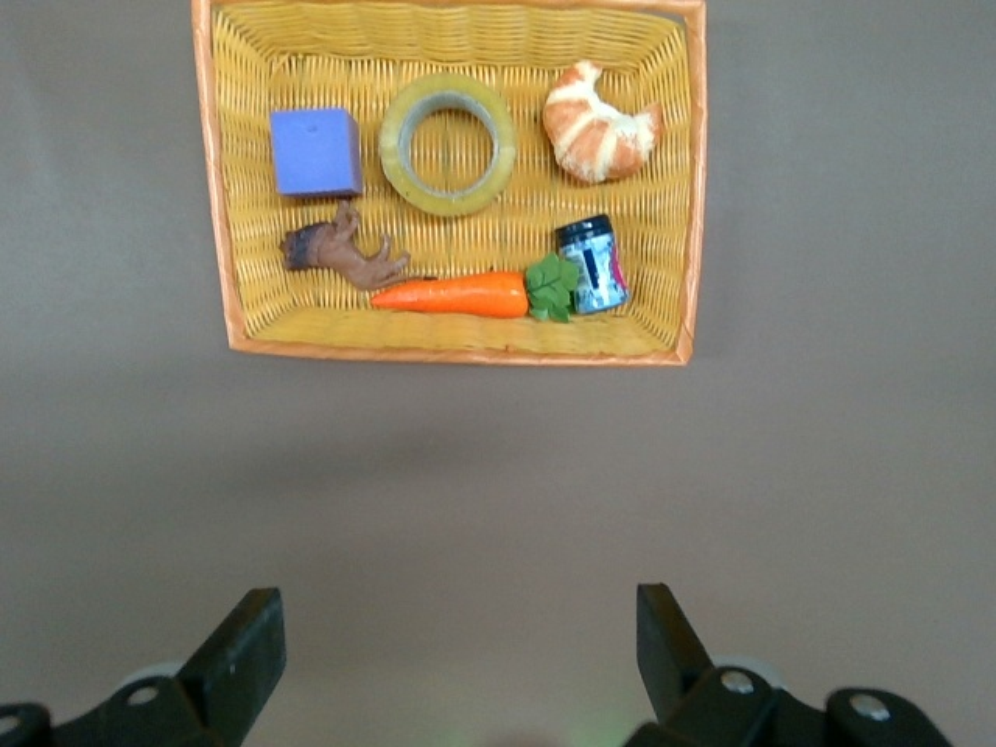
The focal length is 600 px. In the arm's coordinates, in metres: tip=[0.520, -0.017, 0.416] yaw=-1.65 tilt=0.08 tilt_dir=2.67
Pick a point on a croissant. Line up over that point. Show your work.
Croissant: pixel (603, 143)
Spot straight below the gripper: (497, 366)
Gap right in the image ≈ 0.088 m
Gap up in the image ≈ 0.180 m
Image right, in the arm's axes = (cos(yaw), sin(yaw)) = (cos(-1.65), sin(-1.65)) = (-0.079, -0.997)
Image up, in the arm's axes = (-sin(yaw), cos(yaw)) = (0.997, -0.079)
Move = gap right × image right + gap up × image up = 0.088 × (-0.079, -0.997) + 0.180 × (0.997, -0.079) = (0.173, -0.102) m
Goal = tip + move = (0.520, -0.017) + (0.173, -0.102) = (0.693, -0.119) m
Distance to move = √(0.173² + (-0.102)²) = 0.201 m
Lined up before moving (within 0.02 m)? 0.201 ≥ 0.02, so no
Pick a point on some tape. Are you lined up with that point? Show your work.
Tape: pixel (441, 92)
Spot straight below the gripper: (497, 366)
Gap right in the image ≈ -0.042 m
Gap up in the image ≈ 0.221 m
Image right, in the arm's axes = (cos(yaw), sin(yaw)) = (cos(-1.65), sin(-1.65)) = (-0.079, -0.997)
Image up, in the arm's axes = (-sin(yaw), cos(yaw)) = (0.997, -0.079)
Move = gap right × image right + gap up × image up = -0.042 × (-0.079, -0.997) + 0.221 × (0.997, -0.079) = (0.224, 0.024) m
Goal = tip + move = (0.520, -0.017) + (0.224, 0.024) = (0.744, 0.007) m
Distance to move = √(0.224² + 0.024²) = 0.225 m
Lined up (within 0.02 m)? 0.225 ≥ 0.02, so no
